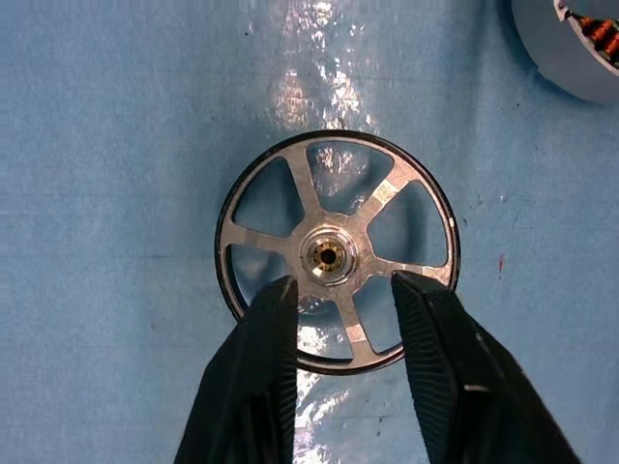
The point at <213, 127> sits 13.8 centimetres from the camera.
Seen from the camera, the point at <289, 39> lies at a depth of 13.4 centimetres.
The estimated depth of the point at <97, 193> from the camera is 13.9 centimetres.
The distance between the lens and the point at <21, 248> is 14.0 centimetres.
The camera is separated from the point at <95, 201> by 13.9 centimetres.
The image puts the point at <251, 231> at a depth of 12.9 centimetres.
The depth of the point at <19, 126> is 13.3 centimetres.
